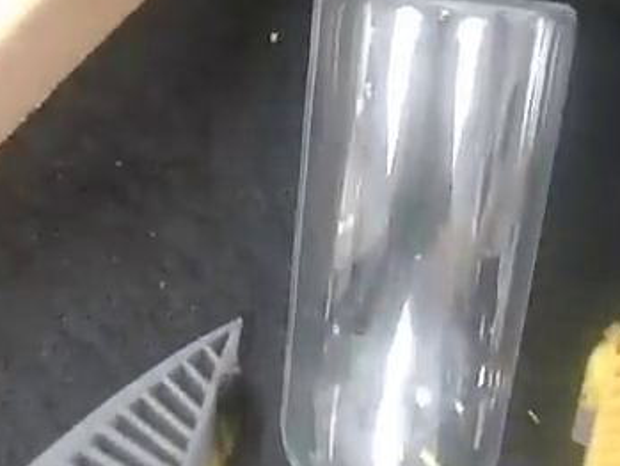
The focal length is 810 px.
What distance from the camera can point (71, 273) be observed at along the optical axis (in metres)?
0.18

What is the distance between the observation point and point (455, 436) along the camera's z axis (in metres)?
0.14

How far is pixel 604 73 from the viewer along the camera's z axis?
0.16m

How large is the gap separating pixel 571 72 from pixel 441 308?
59 millimetres

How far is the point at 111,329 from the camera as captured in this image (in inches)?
7.04

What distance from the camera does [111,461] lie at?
3.87 inches

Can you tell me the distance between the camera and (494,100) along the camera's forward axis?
0.391 feet

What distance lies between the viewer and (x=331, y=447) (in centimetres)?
14.0

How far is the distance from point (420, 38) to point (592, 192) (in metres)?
0.07

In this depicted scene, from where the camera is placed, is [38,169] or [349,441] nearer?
[349,441]

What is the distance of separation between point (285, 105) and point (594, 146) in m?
0.06

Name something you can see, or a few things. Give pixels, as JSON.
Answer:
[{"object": "clear bottle", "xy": [420, 260]}]

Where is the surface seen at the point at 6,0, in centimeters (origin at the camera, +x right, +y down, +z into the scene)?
(-4.5, -3.5, 12.2)

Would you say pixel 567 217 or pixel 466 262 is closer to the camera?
pixel 466 262

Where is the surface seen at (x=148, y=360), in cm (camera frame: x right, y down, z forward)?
(-3.6, 2.8, 17.9)

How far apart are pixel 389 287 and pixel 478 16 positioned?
43 millimetres

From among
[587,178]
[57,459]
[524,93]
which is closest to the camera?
[57,459]

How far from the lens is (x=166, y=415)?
10.8 cm
